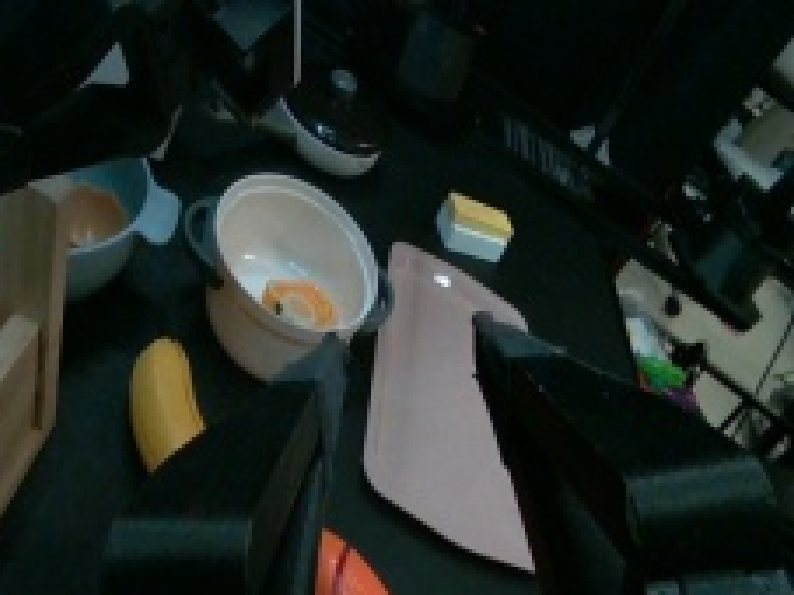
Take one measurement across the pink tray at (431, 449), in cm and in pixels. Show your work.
Physical span ≈ 20.6 cm
Edge pixels: (440, 259), (448, 539)
Span in pixels = √((448 - 440)² + (539 - 259)²) = 280 px
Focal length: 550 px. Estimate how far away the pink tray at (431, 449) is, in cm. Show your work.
Depth = focal length × physical span / span in pixels = 550 × 20.6 / 280 = 40.5 cm
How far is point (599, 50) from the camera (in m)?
0.841
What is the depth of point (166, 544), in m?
0.070
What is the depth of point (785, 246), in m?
0.803
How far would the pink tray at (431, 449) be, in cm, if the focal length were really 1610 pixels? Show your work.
Depth = focal length × physical span / span in pixels = 1610 × 20.6 / 280 = 118.5 cm
